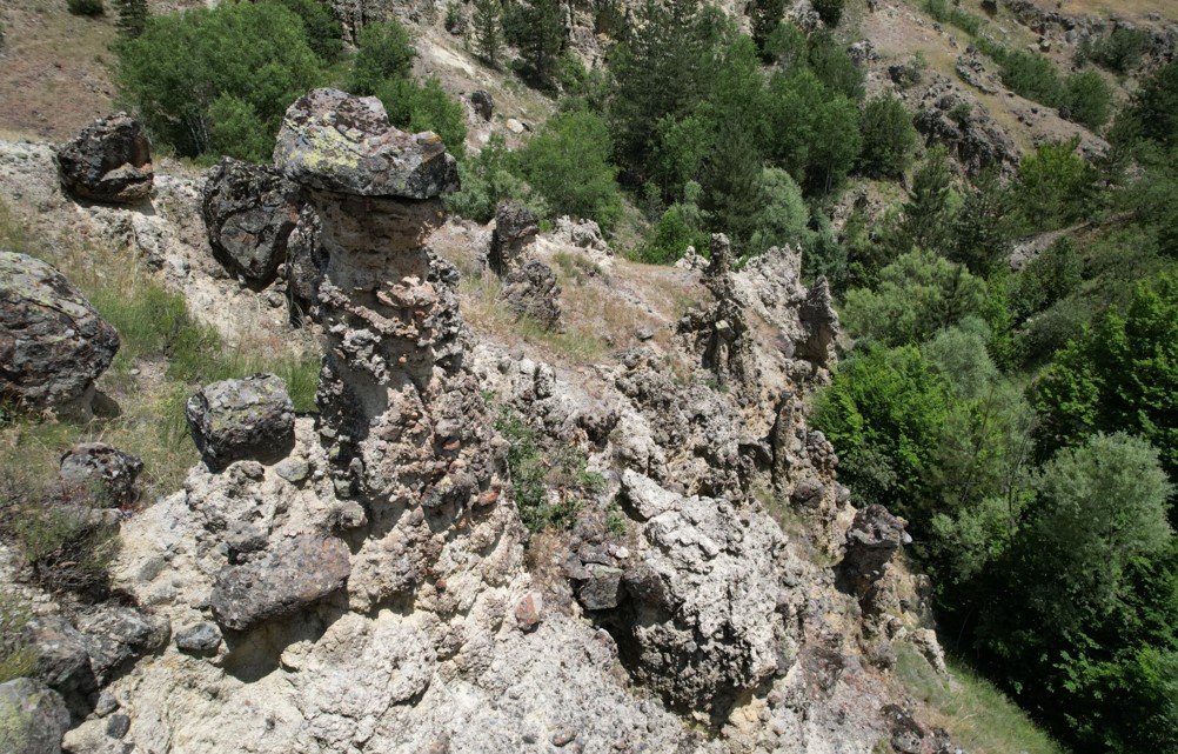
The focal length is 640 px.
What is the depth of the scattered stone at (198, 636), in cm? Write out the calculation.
Edge pixels: (174, 638), (222, 638)
True size ≈ 33.9 cm
Apparent size = 222 - 174 = 48 px
Distance from the camera = focal length * true size / apparent size = 640 * 33.9 / 48 = 452.0 cm
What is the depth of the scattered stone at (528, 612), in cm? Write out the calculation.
Edge pixels: (529, 592), (529, 632)
True size ≈ 37.9 cm
Apparent size = 632 - 592 = 40 px
Distance from the camera = focal length * true size / apparent size = 640 * 37.9 / 40 = 606.4 cm
